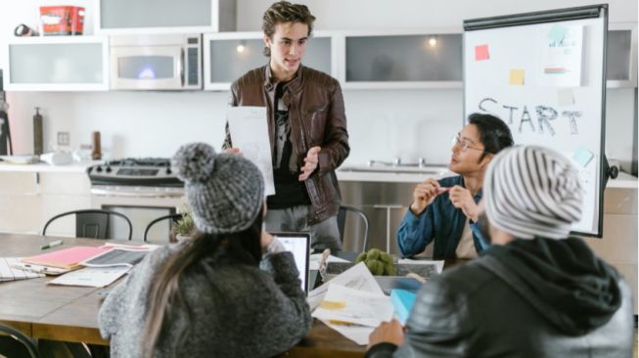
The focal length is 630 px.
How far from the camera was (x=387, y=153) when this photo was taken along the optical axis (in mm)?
4508

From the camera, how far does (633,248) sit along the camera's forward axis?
367 cm

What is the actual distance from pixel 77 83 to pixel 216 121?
3.37ft

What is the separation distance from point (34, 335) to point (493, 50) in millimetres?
2425

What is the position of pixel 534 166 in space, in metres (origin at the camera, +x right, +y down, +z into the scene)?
(0.38, -0.02, 1.12)

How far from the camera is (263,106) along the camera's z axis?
8.68 ft

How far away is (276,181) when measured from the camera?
256 centimetres

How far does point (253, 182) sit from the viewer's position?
1.29m

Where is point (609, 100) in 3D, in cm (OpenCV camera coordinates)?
(190, -52, 414)

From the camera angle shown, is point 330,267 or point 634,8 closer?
point 330,267

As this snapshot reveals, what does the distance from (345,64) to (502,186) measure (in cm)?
309

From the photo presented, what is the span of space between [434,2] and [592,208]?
7.09 feet

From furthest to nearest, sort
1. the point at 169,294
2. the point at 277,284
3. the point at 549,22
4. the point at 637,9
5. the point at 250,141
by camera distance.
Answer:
1. the point at 637,9
2. the point at 549,22
3. the point at 250,141
4. the point at 277,284
5. the point at 169,294

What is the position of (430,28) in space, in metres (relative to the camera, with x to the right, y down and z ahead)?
(0.71, -0.96, 4.03)

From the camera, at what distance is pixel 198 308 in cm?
122

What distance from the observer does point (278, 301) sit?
1.31m

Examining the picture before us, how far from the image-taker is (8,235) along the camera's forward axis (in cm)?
270

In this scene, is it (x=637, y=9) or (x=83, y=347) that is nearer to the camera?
(x=83, y=347)

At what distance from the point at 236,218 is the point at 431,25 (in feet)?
11.3

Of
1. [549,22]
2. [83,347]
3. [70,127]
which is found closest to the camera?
[83,347]

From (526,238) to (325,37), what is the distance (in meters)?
3.21

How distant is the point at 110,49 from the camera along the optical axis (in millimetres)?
4457
